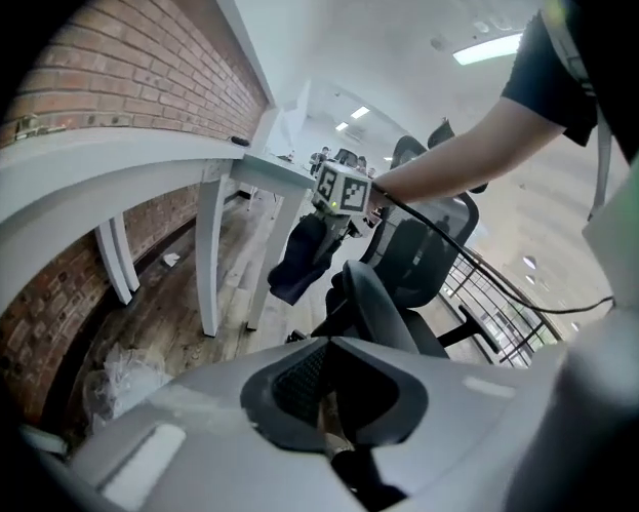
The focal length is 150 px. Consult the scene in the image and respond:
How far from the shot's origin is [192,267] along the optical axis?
0.87m

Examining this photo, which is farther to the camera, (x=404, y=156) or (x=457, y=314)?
(x=457, y=314)

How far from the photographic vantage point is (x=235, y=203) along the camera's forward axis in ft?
6.46

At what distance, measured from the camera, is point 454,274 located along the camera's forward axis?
7.895 feet

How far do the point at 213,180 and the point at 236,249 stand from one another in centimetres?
106.8

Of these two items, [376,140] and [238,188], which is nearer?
[238,188]

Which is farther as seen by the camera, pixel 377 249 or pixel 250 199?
pixel 250 199

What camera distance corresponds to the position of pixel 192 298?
0.71m

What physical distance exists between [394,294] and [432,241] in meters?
0.26

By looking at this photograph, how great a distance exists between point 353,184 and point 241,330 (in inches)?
32.81

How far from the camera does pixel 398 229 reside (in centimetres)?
47.8

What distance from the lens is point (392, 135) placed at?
396.4 cm

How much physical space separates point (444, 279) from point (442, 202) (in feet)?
1.11

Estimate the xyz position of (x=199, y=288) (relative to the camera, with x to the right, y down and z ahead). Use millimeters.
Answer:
(-409, 108, 449)

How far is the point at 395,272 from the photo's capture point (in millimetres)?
532

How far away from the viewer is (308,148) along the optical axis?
4.42 metres

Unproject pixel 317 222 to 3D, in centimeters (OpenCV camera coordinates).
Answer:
(-0.4, -6.5, 29.6)
